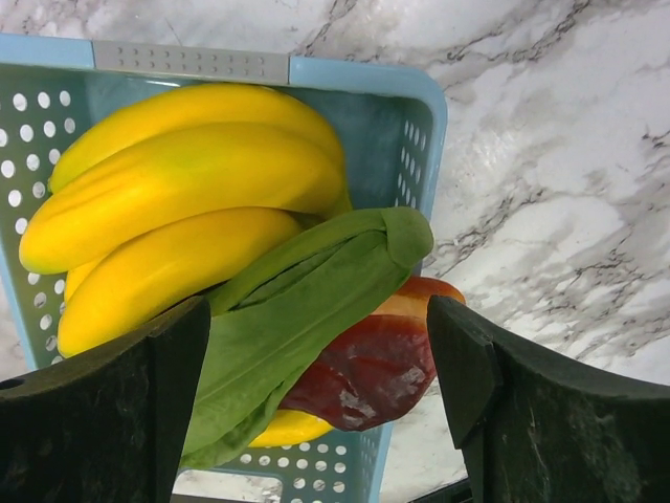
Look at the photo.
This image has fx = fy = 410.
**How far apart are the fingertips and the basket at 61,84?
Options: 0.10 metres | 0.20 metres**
0.20 metres

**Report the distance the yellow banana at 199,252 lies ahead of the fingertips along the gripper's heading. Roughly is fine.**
0.03 metres

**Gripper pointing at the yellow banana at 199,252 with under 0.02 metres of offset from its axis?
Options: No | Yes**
No

